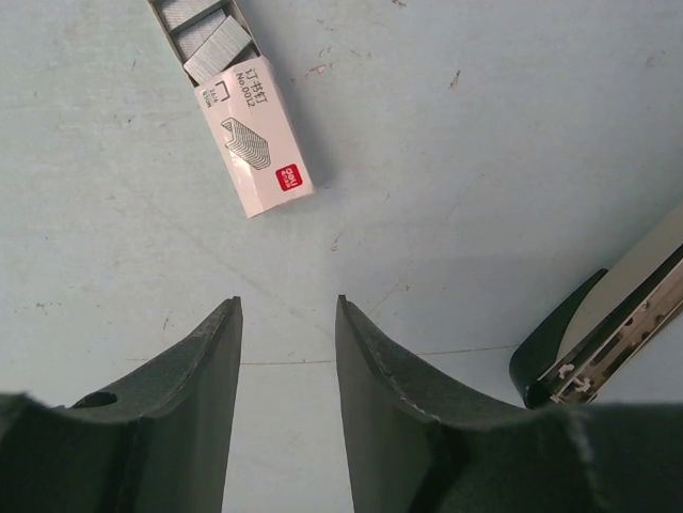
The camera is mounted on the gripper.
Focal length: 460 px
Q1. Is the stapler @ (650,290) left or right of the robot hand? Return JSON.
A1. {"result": "right"}

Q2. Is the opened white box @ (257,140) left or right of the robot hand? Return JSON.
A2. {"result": "left"}

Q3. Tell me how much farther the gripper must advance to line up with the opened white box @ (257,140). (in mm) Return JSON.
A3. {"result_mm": 60}

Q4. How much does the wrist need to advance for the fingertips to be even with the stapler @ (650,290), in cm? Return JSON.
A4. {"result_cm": 2}

